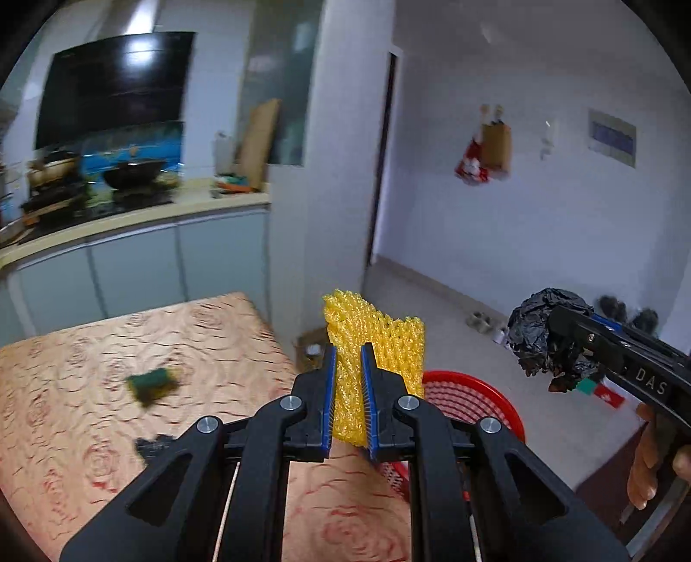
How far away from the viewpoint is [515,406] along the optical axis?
1.067 m

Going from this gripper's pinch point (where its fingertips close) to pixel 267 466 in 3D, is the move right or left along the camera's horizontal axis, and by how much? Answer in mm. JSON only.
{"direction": "left", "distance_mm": 18}

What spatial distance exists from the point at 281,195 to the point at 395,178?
154.0cm

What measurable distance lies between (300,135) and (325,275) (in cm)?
53.4

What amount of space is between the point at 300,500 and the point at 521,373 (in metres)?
1.588

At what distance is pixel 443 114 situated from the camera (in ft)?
5.407

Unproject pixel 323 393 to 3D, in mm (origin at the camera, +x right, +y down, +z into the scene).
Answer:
(-7, 34, 82)

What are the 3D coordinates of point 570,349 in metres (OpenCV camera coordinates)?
(0.158, 0.043, 0.133)

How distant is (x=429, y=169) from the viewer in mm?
1904

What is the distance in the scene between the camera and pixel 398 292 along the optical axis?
6.782 ft

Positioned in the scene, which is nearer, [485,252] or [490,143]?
[490,143]

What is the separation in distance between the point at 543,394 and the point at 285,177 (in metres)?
1.707

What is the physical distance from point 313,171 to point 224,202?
0.369 m

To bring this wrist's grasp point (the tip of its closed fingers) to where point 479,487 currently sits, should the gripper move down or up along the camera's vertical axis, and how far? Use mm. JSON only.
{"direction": "down", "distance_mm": 17}

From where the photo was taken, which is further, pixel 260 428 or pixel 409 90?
pixel 409 90

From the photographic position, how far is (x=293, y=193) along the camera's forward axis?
2.896ft

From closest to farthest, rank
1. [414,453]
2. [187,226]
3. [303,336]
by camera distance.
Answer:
1. [414,453]
2. [187,226]
3. [303,336]

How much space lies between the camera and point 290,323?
3.699ft

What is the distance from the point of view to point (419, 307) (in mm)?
1898

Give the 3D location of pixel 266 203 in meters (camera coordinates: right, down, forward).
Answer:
(-0.319, -0.340, 1.015)

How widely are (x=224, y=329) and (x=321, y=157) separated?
63.7cm

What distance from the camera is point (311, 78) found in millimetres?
670

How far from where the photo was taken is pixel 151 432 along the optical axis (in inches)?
8.11

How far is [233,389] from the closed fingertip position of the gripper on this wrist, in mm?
233

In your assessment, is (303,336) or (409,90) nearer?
(303,336)

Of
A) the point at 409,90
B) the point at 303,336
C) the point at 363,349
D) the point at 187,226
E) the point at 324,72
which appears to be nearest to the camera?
the point at 363,349

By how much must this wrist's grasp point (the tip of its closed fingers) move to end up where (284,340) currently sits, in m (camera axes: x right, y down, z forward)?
(-0.286, 0.215, 1.091)
